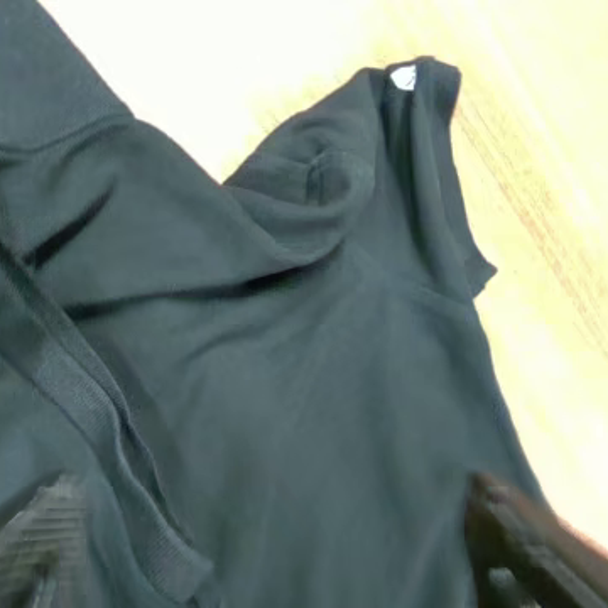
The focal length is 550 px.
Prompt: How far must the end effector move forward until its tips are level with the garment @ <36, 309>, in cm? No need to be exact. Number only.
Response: 8

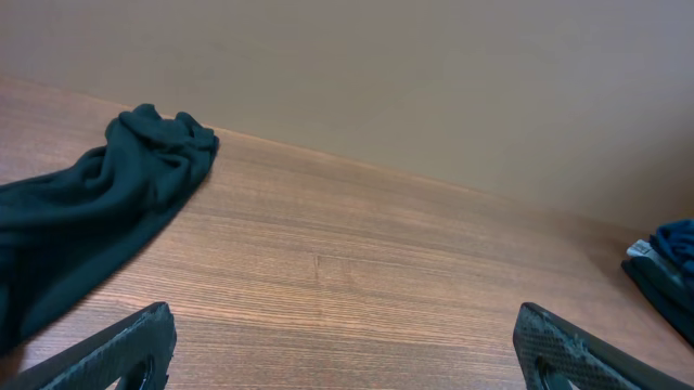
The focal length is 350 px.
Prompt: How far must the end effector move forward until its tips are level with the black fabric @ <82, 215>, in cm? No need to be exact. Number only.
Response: 17

